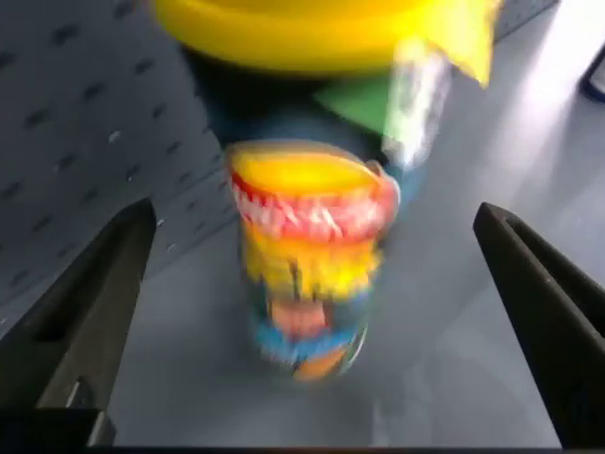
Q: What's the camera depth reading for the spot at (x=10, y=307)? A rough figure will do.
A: I'd say 225 mm.
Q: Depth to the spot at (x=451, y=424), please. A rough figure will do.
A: It's about 208 mm away.
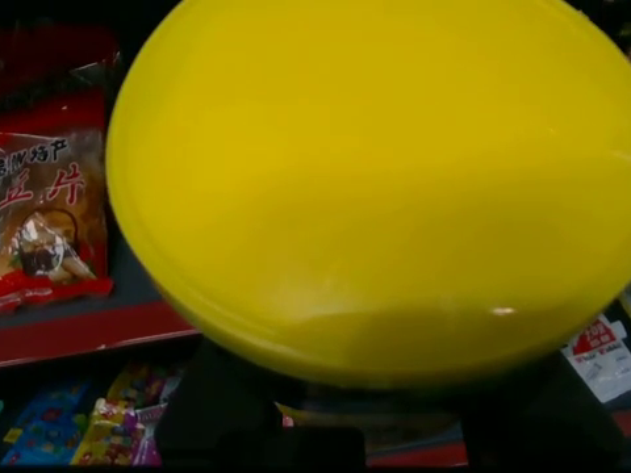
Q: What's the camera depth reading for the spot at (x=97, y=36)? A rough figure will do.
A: I'd say 566 mm.
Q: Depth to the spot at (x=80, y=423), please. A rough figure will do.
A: It's about 821 mm away.
